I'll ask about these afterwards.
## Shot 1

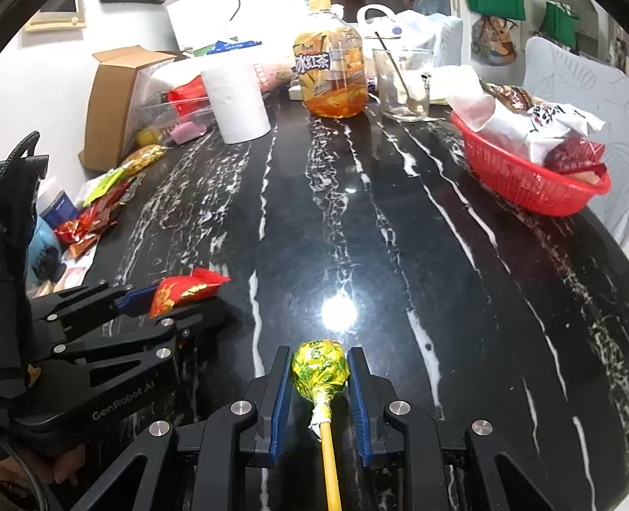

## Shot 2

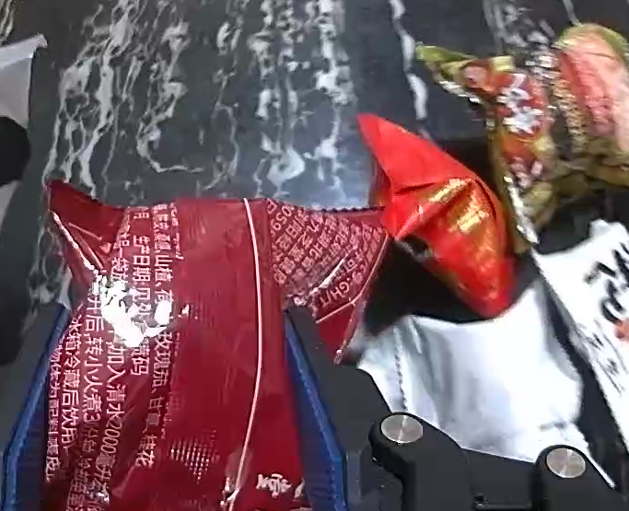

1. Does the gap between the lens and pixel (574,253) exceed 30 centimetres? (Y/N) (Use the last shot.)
N
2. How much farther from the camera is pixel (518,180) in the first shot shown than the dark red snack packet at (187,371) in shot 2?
5.8 centimetres
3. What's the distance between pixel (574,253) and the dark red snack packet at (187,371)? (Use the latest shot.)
roughly 12.5 centimetres
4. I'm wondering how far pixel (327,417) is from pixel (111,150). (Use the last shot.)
roughly 18.3 centimetres
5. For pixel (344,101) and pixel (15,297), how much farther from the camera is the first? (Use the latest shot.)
roughly 3.9 centimetres
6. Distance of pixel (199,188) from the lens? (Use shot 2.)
roughly 22.1 centimetres
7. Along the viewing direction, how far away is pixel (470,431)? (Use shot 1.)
roughly 5.5 centimetres
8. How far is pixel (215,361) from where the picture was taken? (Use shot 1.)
roughly 15.0 centimetres
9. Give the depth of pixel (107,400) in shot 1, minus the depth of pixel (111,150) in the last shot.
-16.3 centimetres
